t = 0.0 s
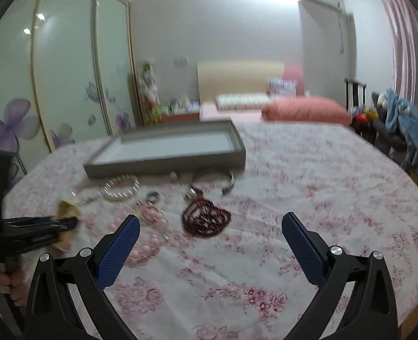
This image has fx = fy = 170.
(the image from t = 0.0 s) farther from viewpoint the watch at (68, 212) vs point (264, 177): point (264, 177)
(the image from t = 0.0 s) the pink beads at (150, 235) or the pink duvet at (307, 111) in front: pink beads
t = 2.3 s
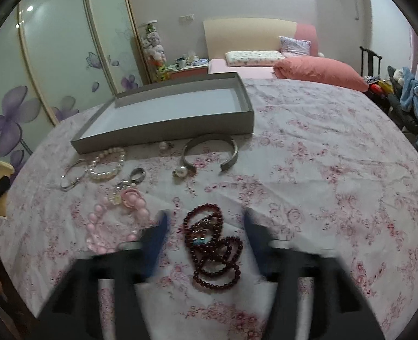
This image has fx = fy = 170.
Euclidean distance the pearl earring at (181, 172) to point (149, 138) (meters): 0.09
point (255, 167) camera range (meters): 0.18
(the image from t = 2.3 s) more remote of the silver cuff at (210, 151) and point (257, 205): silver cuff at (210, 151)
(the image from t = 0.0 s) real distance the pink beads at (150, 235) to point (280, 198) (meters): 0.17
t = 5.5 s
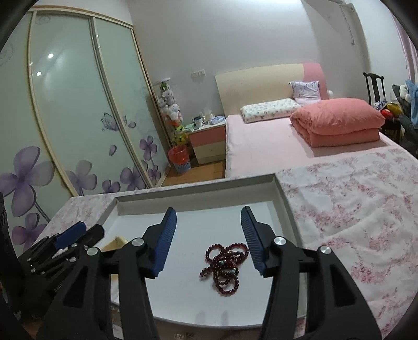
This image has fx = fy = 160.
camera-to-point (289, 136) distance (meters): 1.10
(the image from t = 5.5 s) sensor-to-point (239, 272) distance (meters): 0.15
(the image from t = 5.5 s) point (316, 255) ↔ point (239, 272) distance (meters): 0.12
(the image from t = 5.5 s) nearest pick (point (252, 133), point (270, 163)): point (270, 163)
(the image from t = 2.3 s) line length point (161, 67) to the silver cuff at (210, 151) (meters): 2.09
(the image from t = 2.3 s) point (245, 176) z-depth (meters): 0.17
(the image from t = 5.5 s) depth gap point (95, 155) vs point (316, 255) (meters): 0.97
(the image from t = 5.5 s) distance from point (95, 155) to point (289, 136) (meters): 1.51
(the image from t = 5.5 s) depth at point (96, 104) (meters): 1.05
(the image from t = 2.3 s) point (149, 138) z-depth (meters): 0.23
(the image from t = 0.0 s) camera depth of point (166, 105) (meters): 2.19
